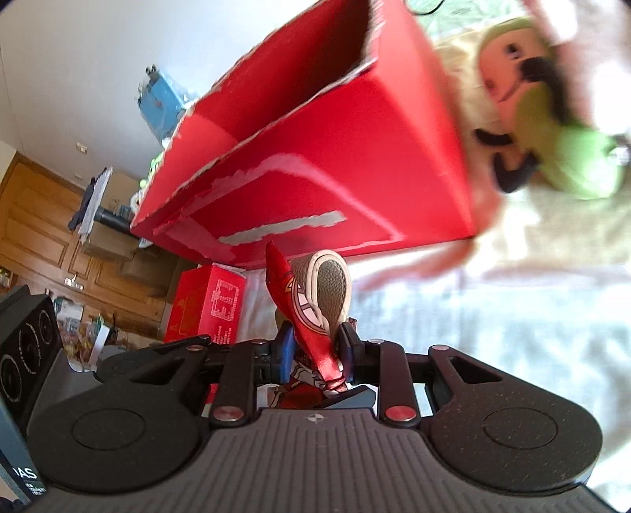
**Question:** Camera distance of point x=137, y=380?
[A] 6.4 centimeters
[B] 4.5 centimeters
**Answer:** [A]

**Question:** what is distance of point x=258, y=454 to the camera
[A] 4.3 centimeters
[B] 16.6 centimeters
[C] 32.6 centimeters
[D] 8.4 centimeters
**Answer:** [A]

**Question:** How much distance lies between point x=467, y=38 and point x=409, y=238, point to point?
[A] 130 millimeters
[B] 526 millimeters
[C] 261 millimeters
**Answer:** [C]

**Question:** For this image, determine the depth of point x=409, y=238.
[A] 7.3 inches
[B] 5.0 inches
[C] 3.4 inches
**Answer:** [A]

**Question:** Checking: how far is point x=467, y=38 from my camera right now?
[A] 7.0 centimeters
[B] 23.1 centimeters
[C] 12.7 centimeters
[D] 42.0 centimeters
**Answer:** [B]

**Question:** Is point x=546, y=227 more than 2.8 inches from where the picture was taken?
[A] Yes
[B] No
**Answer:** [A]

